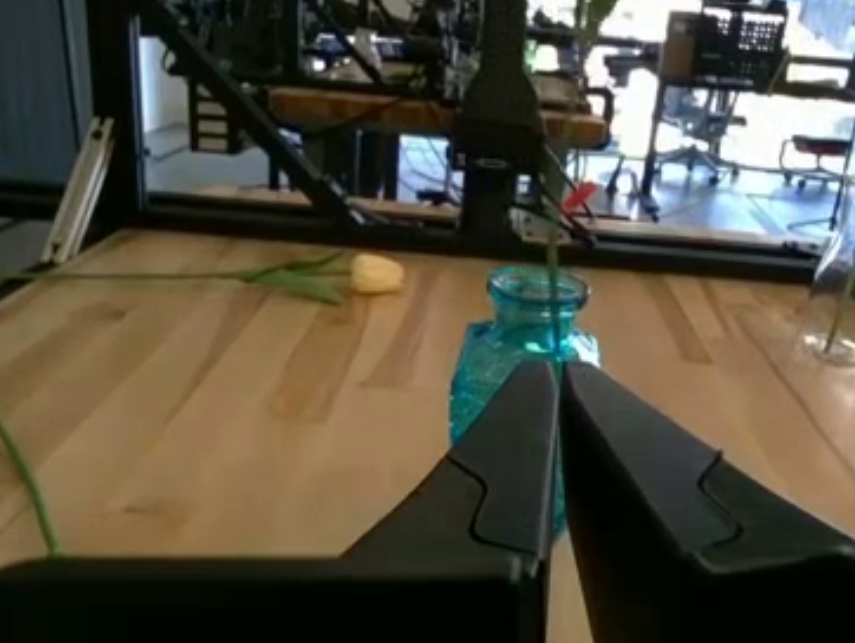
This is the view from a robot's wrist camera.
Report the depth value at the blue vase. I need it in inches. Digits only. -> 13.4
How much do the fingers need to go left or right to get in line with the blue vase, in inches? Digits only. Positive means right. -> -0.2
